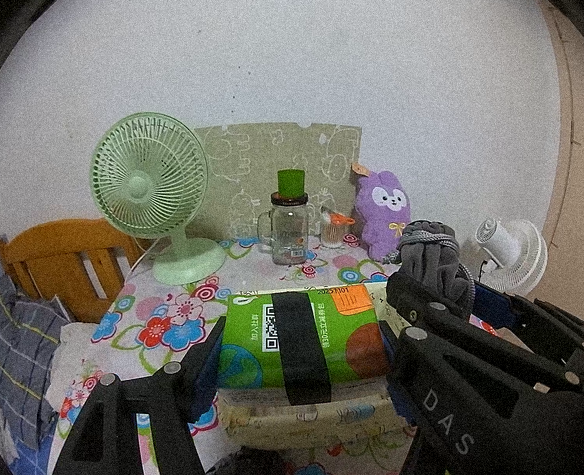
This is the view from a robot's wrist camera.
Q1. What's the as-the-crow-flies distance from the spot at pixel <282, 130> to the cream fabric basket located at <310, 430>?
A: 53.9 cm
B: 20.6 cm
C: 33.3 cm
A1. A

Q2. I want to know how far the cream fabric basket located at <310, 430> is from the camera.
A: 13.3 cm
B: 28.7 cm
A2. A

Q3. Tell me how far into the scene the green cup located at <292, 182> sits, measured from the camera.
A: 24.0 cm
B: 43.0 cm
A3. B

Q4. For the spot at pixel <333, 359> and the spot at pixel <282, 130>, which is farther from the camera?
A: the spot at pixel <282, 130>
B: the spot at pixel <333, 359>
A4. A

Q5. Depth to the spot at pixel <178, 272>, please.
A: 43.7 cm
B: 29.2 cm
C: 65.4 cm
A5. A

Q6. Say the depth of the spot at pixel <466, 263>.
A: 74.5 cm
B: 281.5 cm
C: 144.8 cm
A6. A

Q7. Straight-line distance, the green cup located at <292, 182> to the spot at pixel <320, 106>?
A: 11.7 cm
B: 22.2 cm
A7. B

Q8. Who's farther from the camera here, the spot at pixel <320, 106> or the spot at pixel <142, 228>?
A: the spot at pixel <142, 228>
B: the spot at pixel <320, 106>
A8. B

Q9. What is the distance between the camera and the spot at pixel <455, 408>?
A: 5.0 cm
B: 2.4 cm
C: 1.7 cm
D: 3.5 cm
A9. D

